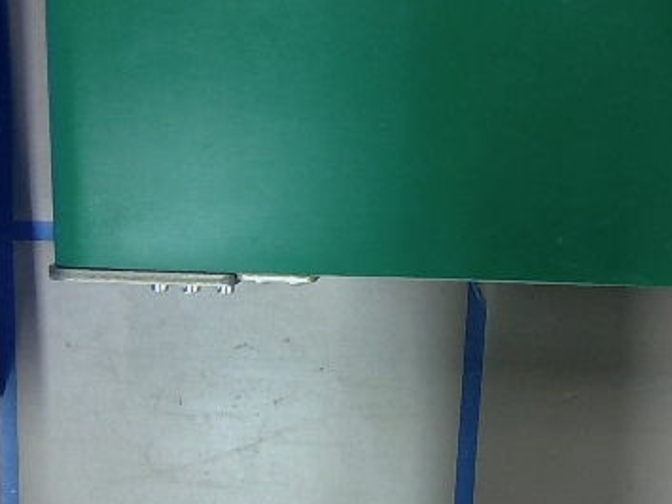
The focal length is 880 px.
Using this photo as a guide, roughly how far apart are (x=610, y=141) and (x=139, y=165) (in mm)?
198

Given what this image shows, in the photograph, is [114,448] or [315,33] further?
[114,448]

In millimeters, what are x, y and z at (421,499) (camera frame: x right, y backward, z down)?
(45, -455, 130)

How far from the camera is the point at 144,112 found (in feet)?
1.248

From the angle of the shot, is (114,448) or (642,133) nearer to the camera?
(642,133)

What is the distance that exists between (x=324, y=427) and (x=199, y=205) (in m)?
0.143

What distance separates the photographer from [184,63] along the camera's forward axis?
1.236 ft

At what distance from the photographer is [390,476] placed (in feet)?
1.495

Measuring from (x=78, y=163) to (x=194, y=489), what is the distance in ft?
0.604

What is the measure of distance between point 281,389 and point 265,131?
14.5cm

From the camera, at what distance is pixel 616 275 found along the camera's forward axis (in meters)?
0.364

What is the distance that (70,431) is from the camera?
0.469 m

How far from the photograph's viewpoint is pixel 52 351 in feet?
1.528

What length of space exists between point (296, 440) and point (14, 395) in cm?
14.7

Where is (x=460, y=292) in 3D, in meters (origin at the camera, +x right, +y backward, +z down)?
(0.063, -0.442, 0.021)

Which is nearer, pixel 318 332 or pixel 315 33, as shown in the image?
pixel 315 33

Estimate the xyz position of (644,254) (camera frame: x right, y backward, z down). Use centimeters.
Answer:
(13.1, -36.3, 0.1)

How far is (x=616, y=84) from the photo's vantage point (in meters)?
0.360

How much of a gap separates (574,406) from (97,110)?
0.880 feet

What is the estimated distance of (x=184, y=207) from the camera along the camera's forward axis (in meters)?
0.382

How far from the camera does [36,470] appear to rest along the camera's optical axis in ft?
1.553
